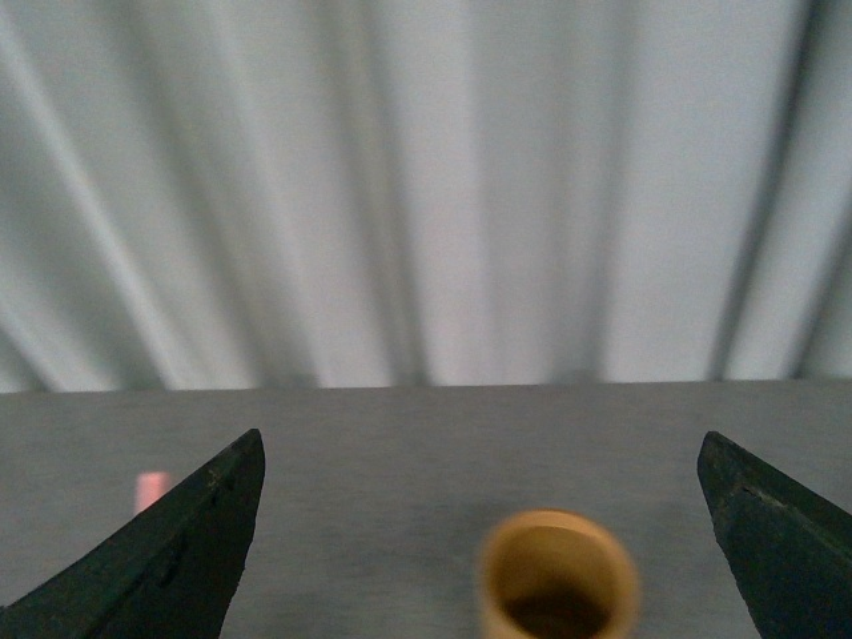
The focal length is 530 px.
which way to nudge the arm for the cup, left or right -> right
Compute the up-down displacement of the cup from the gripper's pointing axis in the gripper's own frame. -> 0.225 m down
Is the cup still farther away than 0.2 m along the line the tool tip is pointing? -> no
